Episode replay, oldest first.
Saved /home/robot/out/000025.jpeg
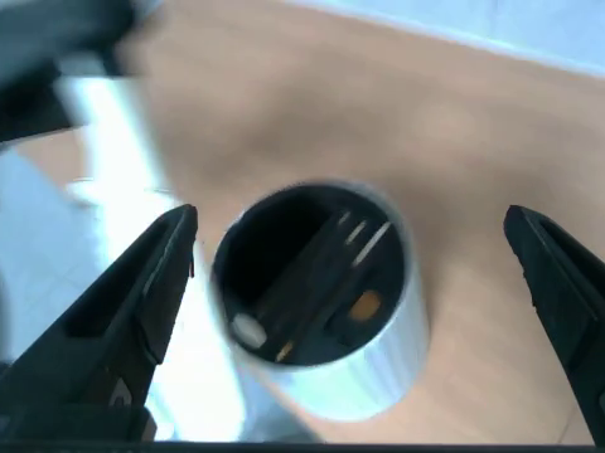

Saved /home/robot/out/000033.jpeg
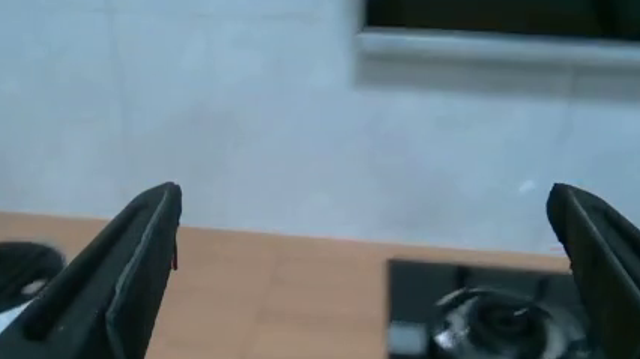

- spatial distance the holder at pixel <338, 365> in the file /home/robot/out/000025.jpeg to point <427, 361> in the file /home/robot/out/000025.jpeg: 0.202 m
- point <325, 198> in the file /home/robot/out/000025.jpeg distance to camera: 0.317 m
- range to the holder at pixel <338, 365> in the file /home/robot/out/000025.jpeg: 0.261 m
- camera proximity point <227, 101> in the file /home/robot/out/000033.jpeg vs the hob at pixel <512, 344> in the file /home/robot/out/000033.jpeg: the hob at pixel <512, 344> in the file /home/robot/out/000033.jpeg
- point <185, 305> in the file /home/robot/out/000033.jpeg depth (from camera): 0.727 m
